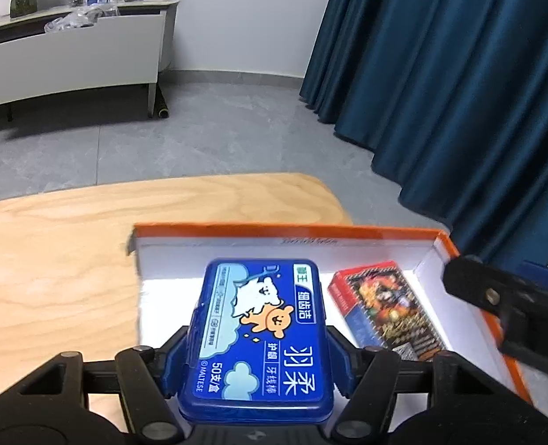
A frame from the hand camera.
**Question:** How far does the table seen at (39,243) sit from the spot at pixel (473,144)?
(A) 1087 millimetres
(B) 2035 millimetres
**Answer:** A

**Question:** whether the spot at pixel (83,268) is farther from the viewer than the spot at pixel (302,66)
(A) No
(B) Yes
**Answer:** A

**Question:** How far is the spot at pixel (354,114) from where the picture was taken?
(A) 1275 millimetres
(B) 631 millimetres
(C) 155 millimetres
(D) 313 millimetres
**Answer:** A

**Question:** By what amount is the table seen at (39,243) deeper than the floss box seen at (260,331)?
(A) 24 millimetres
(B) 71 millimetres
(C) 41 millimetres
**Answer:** B

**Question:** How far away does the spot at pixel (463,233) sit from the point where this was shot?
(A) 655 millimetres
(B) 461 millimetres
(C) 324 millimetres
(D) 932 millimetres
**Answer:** D

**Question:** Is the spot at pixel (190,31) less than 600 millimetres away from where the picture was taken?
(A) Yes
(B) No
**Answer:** B

